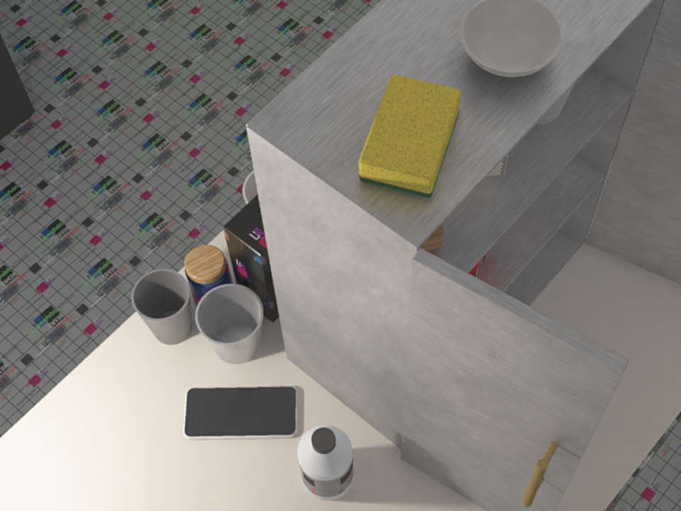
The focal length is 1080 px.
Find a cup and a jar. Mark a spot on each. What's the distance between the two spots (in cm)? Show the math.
Cup: at (231, 322), depth ≈ 153.8 cm
Jar: at (206, 270), depth ≈ 147.0 cm
Difference in the image plane ≈ 8.0 cm
Depth difference = 153.8 − 147.0 = 6.8 cm
Distance = √(difference in the image plane² + depth difference²) = √(8.0² + 6.8²) = 10.5 cm
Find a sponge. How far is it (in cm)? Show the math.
Position in the image: (410, 135)
Opposite edges: (372, 122), (447, 147)
Span in pixels = √((447 − 372)² + (147 − 122)²) = 79 px
Actual span ≈ 7.3 cm
Depth = focal length × actual span ÷ span in pixels = 1080 × 7.3 ÷ 79 = 99.8 cm
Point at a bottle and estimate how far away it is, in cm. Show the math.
Position in the image: (325, 462)
Opposite edges: (299, 464), (352, 460)
Span in pixels = √((352 − 299)² + (464 − 460)²) = 53 px
Actual span ≈ 6.6 cm
Depth = focal length × actual span ÷ span in pixels = 1080 × 6.6 ÷ 53 = 134.5 cm
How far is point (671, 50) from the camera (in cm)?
120.2
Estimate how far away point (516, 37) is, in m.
1.088
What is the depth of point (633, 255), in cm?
155.6
